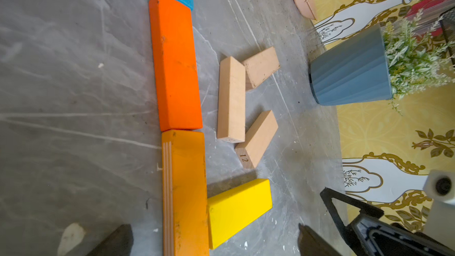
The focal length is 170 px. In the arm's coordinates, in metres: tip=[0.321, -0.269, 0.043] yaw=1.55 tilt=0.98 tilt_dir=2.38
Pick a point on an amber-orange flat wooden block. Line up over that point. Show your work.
Amber-orange flat wooden block: at (185, 202)
Spot straight below the gripper: (186, 226)
Error right in the image ≈ -0.002 m
Error up in the image ≈ 0.014 m
Image right, in the arm's axes = (cos(yaw), sin(yaw)) = (cos(1.55), sin(1.55)) = (0.021, 1.000)
Image up, in the arm's axes = (-sin(yaw), cos(yaw)) = (-1.000, 0.021)
Move = error right · image right + error up · image up = -0.002 · (0.021, 1.000) + 0.014 · (-1.000, 0.021) = (-0.014, -0.002) m
Target = tip + move = (0.321, -0.269) + (-0.014, -0.002) = (0.307, -0.271) m
Distance to move = √((-0.014)² + (-0.002)²) = 0.014 m
Lined up before the move (within 0.02 m)? 0.014 < 0.02, so yes
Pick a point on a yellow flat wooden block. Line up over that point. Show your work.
Yellow flat wooden block: at (238, 212)
Spot straight below the gripper: (186, 226)
Error right in the image ≈ 0.051 m
Error up in the image ≈ 0.001 m
Image right, in the arm's axes = (cos(yaw), sin(yaw)) = (cos(1.55), sin(1.55)) = (0.021, 1.000)
Image up, in the arm's axes = (-sin(yaw), cos(yaw)) = (-1.000, 0.021)
Move = error right · image right + error up · image up = 0.051 · (0.021, 1.000) + 0.001 · (-1.000, 0.021) = (0.000, 0.051) m
Target = tip + move = (0.321, -0.269) + (0.000, 0.051) = (0.321, -0.218) m
Distance to move = √(0.000² + 0.051²) = 0.051 m
Lined up before the move (within 0.02 m)? 0.051 ≥ 0.02, so no
